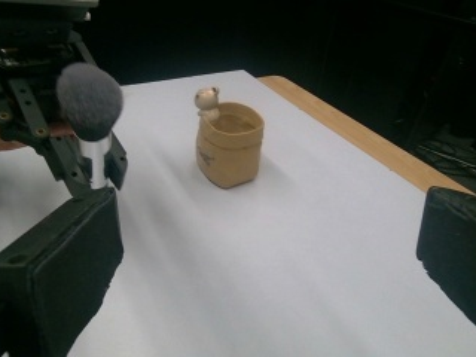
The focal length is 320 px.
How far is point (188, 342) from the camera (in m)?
0.243
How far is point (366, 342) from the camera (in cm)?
25.5
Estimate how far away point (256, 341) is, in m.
0.249
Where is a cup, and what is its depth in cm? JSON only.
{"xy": [229, 146], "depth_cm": 34.9}
